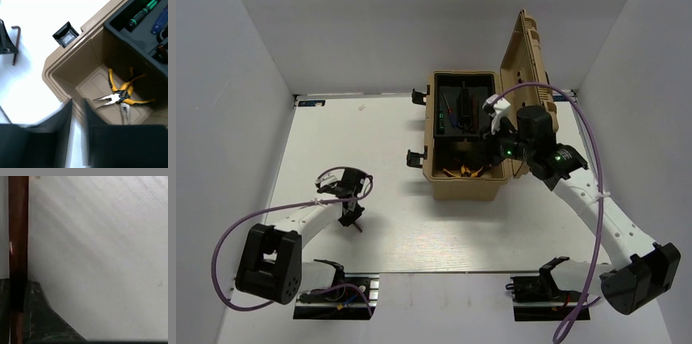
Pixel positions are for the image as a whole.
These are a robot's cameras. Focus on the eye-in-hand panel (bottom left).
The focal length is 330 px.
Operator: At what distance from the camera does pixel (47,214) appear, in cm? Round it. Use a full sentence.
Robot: The camera is separated from pixel (47,214) by 14 centimetres.
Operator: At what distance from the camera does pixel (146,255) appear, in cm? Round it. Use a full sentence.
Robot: The camera is separated from pixel (146,255) by 15 centimetres.
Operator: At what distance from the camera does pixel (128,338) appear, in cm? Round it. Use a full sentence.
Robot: The camera is separated from pixel (128,338) by 17 centimetres.
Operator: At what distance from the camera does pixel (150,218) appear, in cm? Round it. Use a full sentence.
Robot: The camera is separated from pixel (150,218) by 14 centimetres.
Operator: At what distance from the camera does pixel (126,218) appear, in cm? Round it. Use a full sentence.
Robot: The camera is separated from pixel (126,218) by 14 centimetres.
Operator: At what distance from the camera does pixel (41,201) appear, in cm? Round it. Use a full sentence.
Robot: The camera is separated from pixel (41,201) by 13 centimetres.
